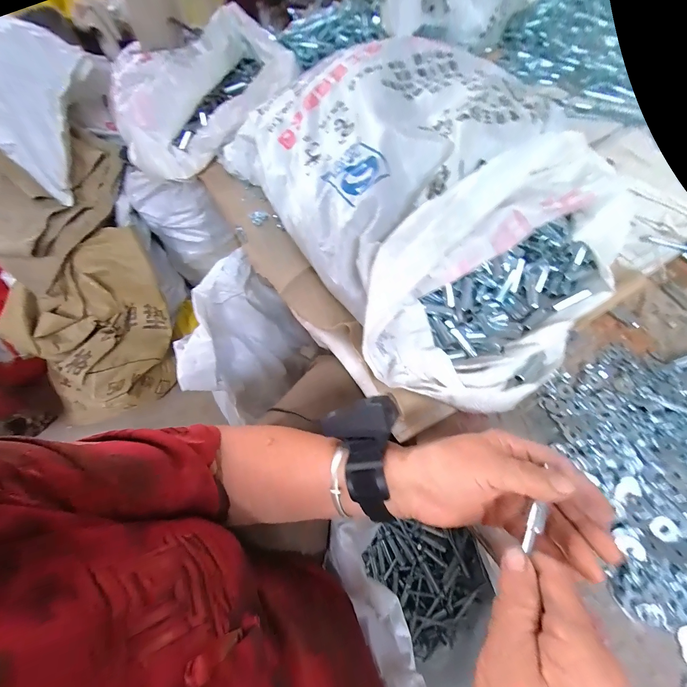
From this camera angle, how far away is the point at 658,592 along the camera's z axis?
257 mm

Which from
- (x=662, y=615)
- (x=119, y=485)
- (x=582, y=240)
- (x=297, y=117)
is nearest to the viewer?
(x=119, y=485)

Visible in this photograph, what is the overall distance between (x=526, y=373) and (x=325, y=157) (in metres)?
0.359

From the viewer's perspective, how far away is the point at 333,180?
1.231ft

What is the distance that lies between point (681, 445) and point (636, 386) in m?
0.073

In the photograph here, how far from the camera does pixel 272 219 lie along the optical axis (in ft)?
1.668

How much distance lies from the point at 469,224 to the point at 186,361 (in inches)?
21.29

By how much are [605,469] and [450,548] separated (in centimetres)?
38.6

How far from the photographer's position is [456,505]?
23.9cm

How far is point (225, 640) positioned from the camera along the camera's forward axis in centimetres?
18.4

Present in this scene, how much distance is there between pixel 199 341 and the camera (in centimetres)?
61.2

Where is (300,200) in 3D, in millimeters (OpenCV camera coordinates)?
(-56, -186, 404)

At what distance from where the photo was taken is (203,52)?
55.7 centimetres

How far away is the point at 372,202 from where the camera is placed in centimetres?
33.0

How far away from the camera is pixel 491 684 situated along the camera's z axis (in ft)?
0.567

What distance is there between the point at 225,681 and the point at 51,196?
2.965ft

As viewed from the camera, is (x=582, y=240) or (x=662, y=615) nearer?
(x=662, y=615)

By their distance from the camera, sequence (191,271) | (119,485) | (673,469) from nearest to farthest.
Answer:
(119,485) → (673,469) → (191,271)

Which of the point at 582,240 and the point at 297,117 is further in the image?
the point at 297,117

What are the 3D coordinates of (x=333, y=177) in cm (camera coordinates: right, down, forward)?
(-1.2, -20.2, 37.7)

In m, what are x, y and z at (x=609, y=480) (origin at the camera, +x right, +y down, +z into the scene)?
(0.256, 0.132, 0.297)

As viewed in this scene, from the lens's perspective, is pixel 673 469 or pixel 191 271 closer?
pixel 673 469

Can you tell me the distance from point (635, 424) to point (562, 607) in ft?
0.776
